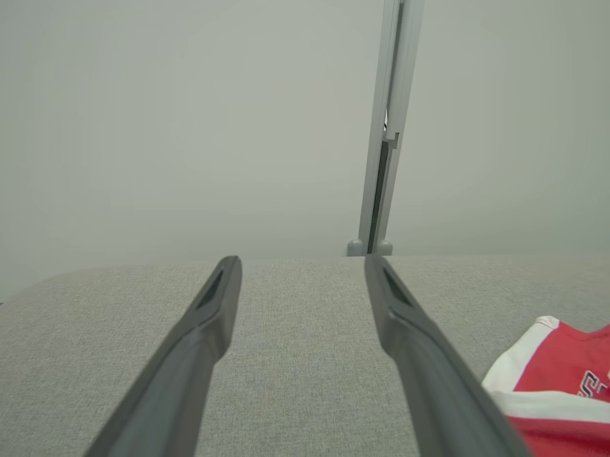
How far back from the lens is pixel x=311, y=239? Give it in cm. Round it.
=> The camera is 80 cm from pixel x=311, y=239.
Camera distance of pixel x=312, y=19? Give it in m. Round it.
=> Depth: 0.60 m.
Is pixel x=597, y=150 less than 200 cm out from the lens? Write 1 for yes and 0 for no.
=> 1
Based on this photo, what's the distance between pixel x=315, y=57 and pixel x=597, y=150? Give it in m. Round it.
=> 0.71 m or so.
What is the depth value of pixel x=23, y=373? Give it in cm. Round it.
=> Depth: 26 cm.
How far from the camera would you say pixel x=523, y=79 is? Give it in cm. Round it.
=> Roughly 65 cm.
